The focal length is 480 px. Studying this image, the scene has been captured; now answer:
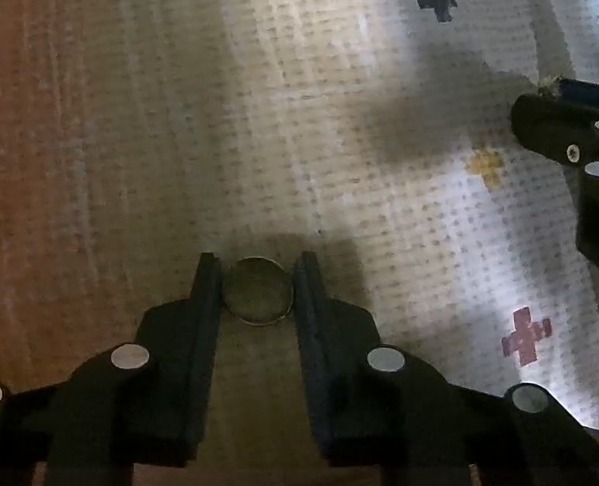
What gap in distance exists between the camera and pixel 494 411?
0.248 ft

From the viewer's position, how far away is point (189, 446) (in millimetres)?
69

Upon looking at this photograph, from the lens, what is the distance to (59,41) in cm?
11.8

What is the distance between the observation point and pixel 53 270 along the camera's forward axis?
0.11m

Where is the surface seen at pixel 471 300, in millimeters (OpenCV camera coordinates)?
(52, 19, 138)

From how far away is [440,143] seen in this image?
0.14 meters

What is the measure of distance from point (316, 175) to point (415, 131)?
34 mm

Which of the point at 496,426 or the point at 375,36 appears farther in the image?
the point at 375,36

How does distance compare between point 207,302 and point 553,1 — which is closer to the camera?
point 207,302

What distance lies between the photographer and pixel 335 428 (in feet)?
0.24

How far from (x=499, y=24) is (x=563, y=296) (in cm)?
9.6

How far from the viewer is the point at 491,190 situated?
0.14 m

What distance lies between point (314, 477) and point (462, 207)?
9.0 cm

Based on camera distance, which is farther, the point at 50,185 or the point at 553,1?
the point at 553,1

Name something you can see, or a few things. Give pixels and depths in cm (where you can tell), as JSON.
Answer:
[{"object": "plain metal ring", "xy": [258, 300]}, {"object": "striped cloth", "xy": [169, 29], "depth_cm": 12.5}]

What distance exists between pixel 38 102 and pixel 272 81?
6.8 cm

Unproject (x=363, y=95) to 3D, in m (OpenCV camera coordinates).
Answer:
(0.019, -0.043, 0.135)

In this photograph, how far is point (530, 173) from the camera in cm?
14.4
